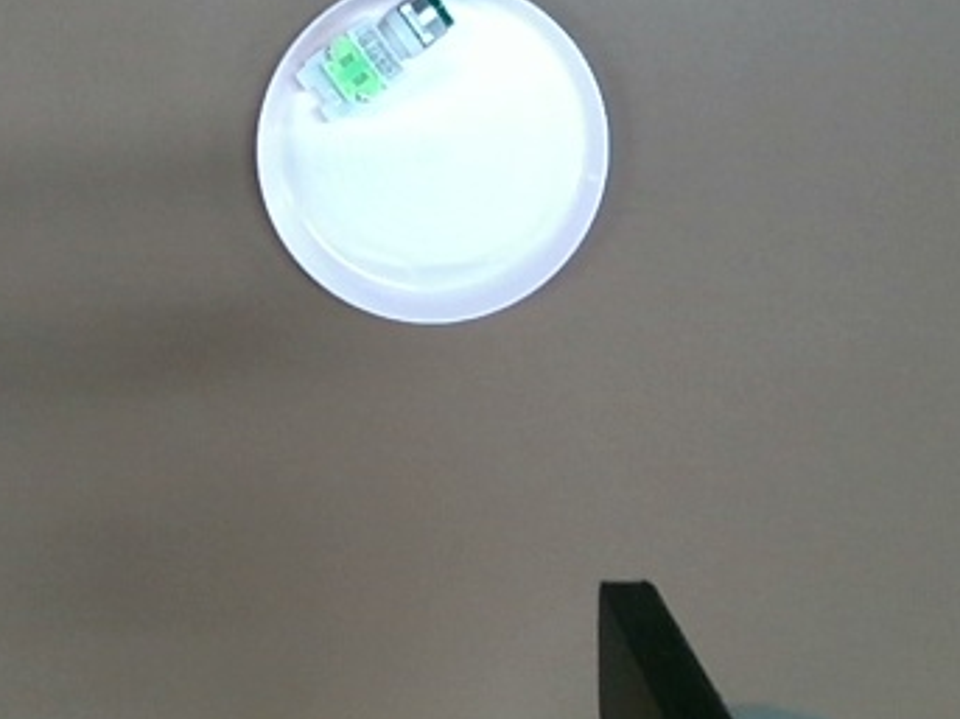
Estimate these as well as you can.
the pink plate located at (457, 208) lateral position vs fingertips (centimeters; count right as positive): +7
tool tip to the pink plate located at (457, 208) along axis (centimeters): 43
